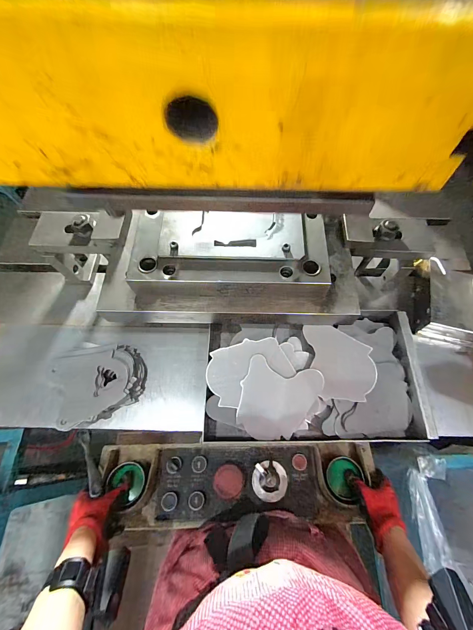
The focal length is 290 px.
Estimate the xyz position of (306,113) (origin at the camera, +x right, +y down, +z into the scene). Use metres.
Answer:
(0.031, -0.088, 0.121)

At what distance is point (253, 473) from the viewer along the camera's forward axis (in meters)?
0.59

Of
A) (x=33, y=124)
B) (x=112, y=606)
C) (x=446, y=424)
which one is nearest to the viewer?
(x=33, y=124)

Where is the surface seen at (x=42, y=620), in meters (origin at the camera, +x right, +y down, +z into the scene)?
(-0.221, 0.351, 0.364)

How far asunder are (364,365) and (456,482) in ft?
2.44

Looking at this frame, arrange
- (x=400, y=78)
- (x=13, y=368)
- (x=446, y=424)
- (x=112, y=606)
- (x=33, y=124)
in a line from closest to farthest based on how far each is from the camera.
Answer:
(x=400, y=78)
(x=33, y=124)
(x=112, y=606)
(x=446, y=424)
(x=13, y=368)

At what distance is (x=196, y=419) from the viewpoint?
1.871 ft

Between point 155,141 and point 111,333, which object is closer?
point 155,141

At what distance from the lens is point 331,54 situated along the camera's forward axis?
10.2 centimetres

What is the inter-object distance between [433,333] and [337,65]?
0.69 metres

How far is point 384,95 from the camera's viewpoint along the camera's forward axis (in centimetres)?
11.4

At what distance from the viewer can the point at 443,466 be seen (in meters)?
0.85

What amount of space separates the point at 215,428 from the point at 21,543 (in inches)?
46.08

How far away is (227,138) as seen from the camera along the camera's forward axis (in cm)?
13.7

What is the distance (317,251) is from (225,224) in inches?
6.40

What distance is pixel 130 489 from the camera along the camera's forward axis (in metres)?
0.57

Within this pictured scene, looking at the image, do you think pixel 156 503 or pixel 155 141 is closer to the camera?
pixel 155 141

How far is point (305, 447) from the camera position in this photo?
0.60m

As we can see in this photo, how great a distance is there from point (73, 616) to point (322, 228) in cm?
62.6

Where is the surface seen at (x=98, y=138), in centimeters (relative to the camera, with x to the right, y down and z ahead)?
(-6.6, -8.5, 14.1)

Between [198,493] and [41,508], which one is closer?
[198,493]

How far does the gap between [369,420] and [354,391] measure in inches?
2.22

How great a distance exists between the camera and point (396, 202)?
803 mm
